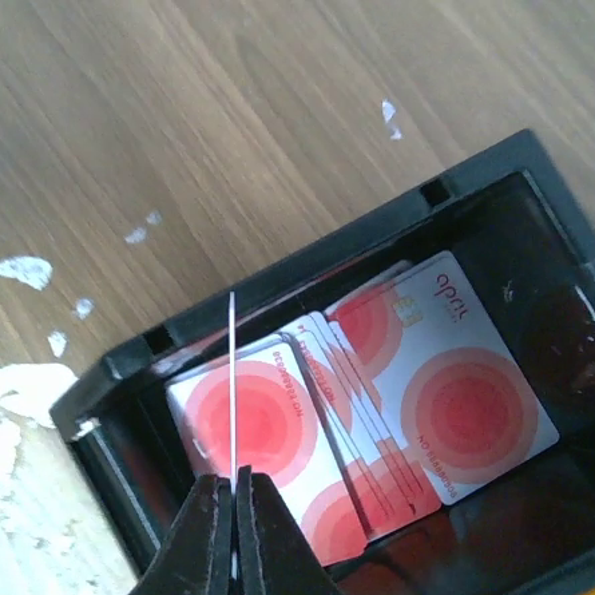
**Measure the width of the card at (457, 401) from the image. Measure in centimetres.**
about 5.7 centimetres

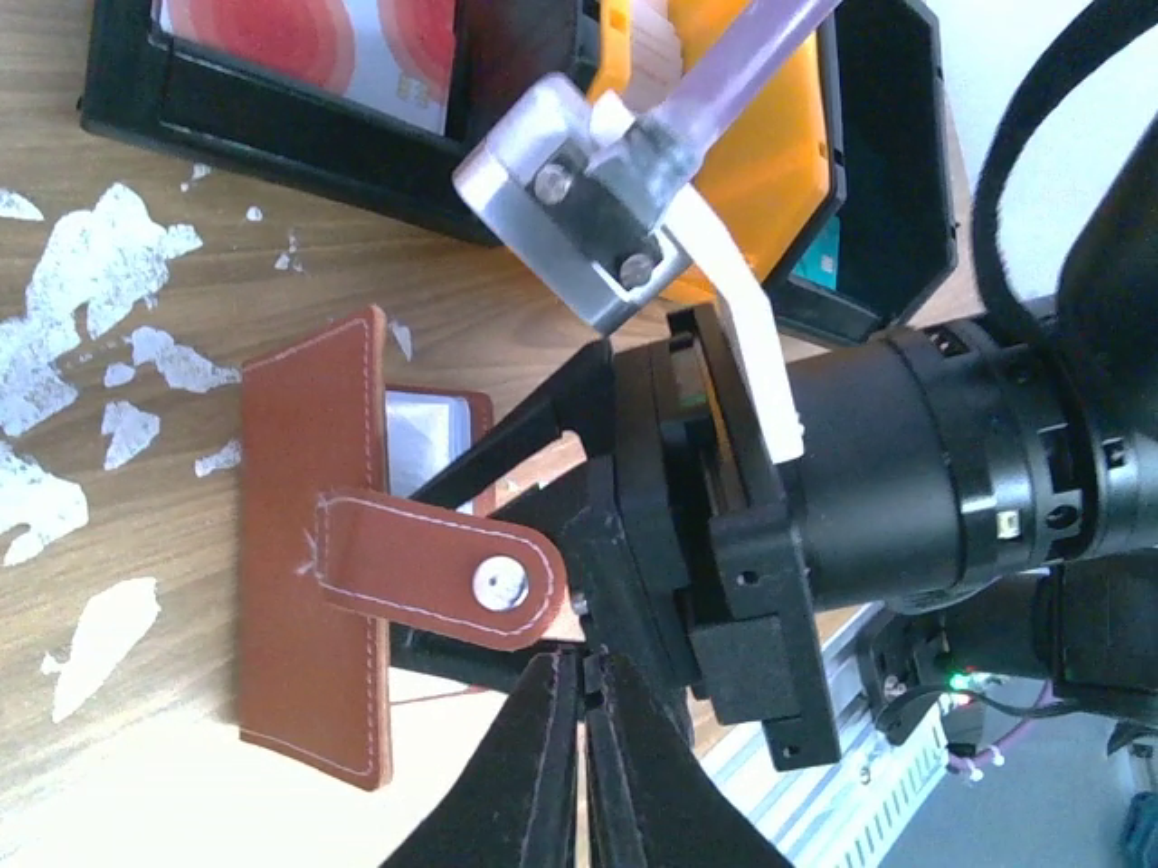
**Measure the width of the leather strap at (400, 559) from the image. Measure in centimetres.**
about 2.3 centimetres

